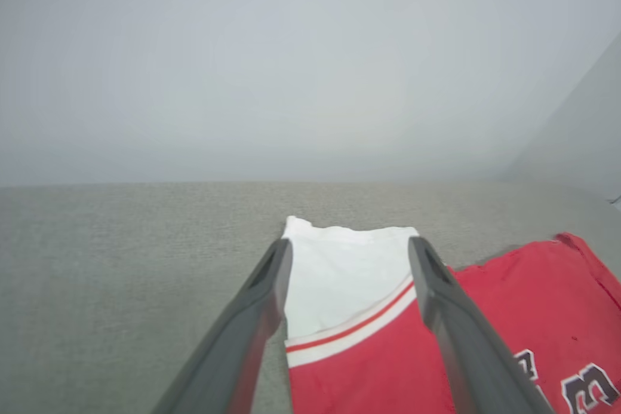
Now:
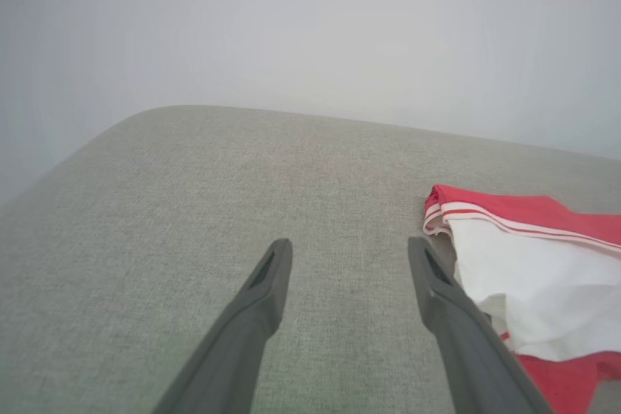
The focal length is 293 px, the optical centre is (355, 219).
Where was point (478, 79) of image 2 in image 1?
[359, 109]
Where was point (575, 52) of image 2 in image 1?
[461, 82]
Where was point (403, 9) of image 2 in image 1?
[249, 18]
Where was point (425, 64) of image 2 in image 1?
[290, 92]
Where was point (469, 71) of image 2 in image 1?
[347, 100]
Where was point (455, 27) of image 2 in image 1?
[327, 48]
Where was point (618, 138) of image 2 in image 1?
[493, 160]
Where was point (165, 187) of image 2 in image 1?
out of view
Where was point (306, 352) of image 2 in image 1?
out of view
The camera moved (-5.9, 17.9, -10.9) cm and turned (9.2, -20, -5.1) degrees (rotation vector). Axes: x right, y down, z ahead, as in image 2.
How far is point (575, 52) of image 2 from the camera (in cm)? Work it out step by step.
Same point in image 1: (461, 82)
Lens distortion: too large to triangulate
Depth ~ 52.0 cm
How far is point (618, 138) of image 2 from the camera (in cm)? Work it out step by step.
Same point in image 1: (493, 160)
Lens distortion: too large to triangulate
Depth ~ 62.7 cm
